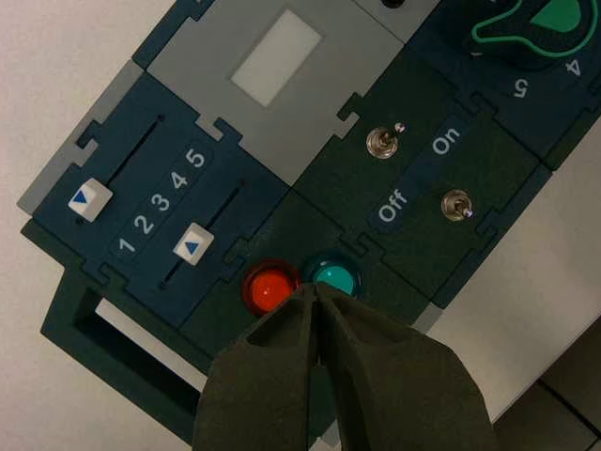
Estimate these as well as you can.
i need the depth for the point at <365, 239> ~22.5 centimeters.
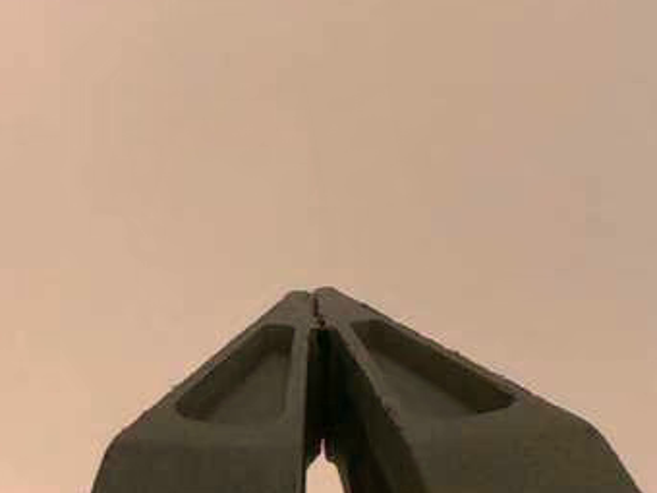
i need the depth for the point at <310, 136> ~54.1 centimeters.
